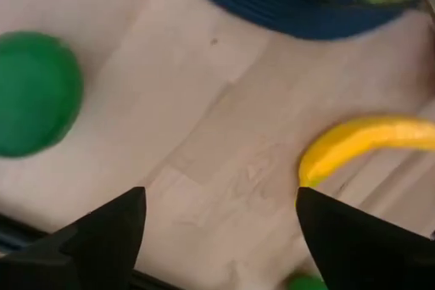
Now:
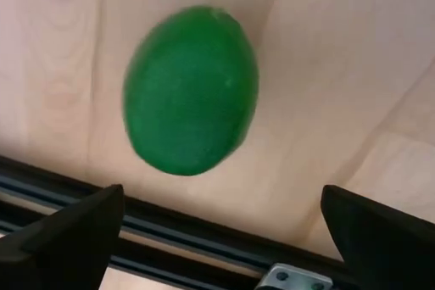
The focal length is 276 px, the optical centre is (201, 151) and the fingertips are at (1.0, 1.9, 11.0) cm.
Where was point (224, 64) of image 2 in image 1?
[56, 80]
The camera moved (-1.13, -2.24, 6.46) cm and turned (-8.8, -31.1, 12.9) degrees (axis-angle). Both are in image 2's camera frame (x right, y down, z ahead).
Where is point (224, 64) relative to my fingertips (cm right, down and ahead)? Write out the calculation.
In image 1: (56, 80)
Lens distortion: small, but the shift is too small to rely on once the turn is undone
Depth ≈ 11.3 cm
Right of the camera = (x - centre x) * depth / focal length = (224 - 201) * 11.3 / 276 = 0.9 cm
Down from the camera = (y - centre y) * depth / focal length = (64 - 151) * 11.3 / 276 = -3.6 cm
Offset = (right, down, depth) - fingertips = (0.9, -3.6, 11.3) - (1.0, 1.9, 11.0) = (-0.1, -5.5, 0.3) cm
Between the fingers? no
